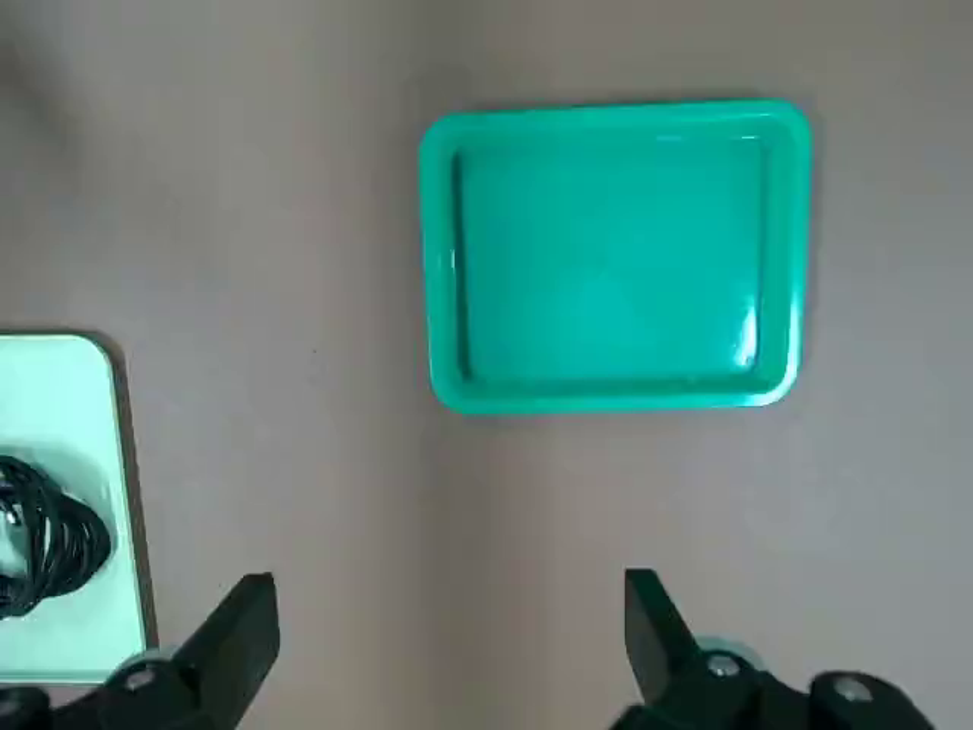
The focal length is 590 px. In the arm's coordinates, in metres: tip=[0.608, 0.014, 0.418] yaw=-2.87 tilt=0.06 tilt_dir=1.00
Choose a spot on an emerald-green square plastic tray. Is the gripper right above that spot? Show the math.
Emerald-green square plastic tray: at (616, 250)
Where the gripper would land: (501, 356)
Offset right in the image ≈ 0.106 m
Offset up in the image ≈ 0.098 m
Image right, in the arm's axes = (cos(yaw), sin(yaw)) = (cos(-2.87), sin(-2.87)) = (-0.963, -0.268)
Image up, in the arm's axes = (-sin(yaw), cos(yaw)) = (0.268, -0.963)
Move = offset right × image right + offset up × image up = 0.106 × (-0.963, -0.268) + 0.098 × (0.268, -0.963) = (-0.076, -0.123) m
Target = tip + move = (0.608, 0.014) + (-0.076, -0.123) = (0.532, -0.109) m
Distance to move = √((-0.076)² + (-0.123)²) = 0.145 m
Lined up (within 0.02 m)? 0.145 ≥ 0.02, so no
